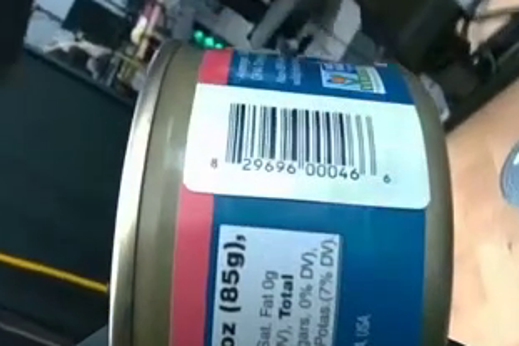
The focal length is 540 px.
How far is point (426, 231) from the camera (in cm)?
7.5
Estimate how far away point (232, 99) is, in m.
0.08
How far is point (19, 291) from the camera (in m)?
1.79
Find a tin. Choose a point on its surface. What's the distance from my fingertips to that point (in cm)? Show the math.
Where the fingertips would meet: pixel (267, 330), depth ≈ 11.0 cm
Tin: pixel (282, 273), depth ≈ 7.3 cm
Ahead = object depth - fingertip depth = 7.3 - 11.0 = -3.7 cm
Right of the fingertips ≈ -0.1 cm
Down from the fingertips ≈ -1.4 cm
Straight-line distance = √(ahead² + right² + down²) = √((-3.7)² + (-0.1)² + (-1.4)²) = 4.0 cm
